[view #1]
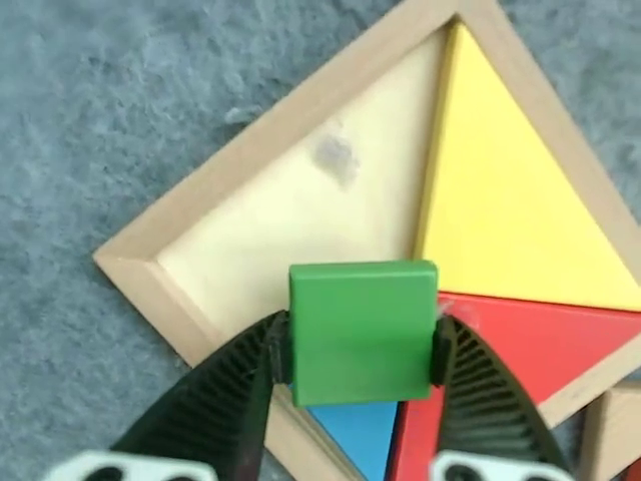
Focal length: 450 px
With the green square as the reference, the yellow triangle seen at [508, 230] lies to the right in the picture.
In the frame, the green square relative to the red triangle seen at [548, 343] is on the left.
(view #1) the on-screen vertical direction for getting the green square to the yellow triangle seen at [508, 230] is up
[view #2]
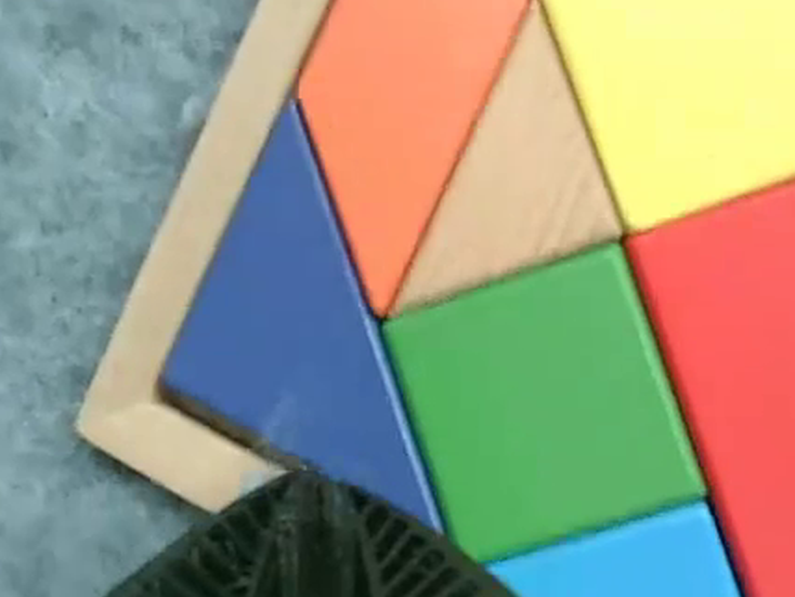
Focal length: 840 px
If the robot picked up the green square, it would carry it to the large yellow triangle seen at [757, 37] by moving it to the right in the frame.
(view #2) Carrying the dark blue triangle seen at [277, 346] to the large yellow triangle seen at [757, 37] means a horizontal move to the right in the frame.
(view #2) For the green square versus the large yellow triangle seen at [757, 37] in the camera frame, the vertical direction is down.
